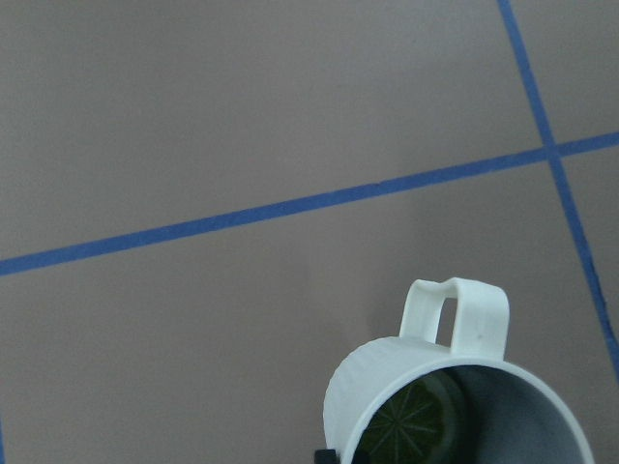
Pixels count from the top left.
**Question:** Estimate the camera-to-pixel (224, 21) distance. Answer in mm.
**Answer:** approx. 332 mm

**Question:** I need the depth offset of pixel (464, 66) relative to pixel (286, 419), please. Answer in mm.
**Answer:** approx. 54 mm

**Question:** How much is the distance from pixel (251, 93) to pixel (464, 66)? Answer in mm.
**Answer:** approx. 162 mm

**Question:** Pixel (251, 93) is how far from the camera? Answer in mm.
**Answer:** approx. 324 mm

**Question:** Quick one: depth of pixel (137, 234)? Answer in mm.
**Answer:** approx. 299 mm

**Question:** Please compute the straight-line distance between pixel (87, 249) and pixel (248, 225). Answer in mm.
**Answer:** approx. 106 mm

